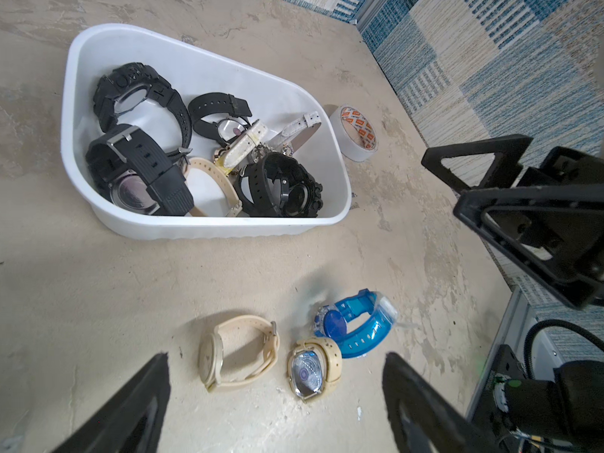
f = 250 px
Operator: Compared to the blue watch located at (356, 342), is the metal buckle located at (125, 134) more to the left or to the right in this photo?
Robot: Left.
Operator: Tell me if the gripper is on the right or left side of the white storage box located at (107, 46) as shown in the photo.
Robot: Right.
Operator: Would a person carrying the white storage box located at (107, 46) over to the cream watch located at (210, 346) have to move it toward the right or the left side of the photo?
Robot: Right.
